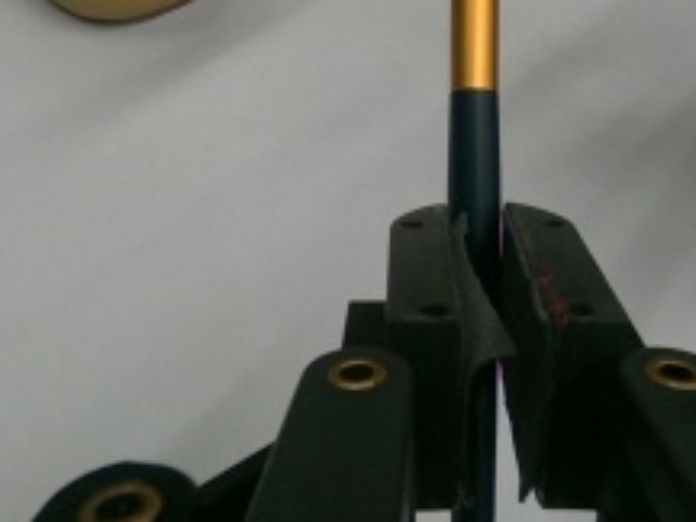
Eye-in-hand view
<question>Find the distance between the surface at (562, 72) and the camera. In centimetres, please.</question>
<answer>About 29.3 centimetres.</answer>
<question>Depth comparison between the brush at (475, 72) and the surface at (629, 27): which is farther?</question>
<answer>the surface at (629, 27)</answer>
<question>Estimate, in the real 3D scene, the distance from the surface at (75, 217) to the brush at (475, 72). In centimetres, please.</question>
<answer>Best guess: 16.4 centimetres.</answer>
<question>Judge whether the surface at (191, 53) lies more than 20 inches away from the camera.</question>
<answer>No.</answer>
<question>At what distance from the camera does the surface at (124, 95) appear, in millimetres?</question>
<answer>255 millimetres, roughly.</answer>
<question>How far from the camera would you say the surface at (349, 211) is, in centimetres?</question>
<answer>It's 23.5 centimetres away.</answer>
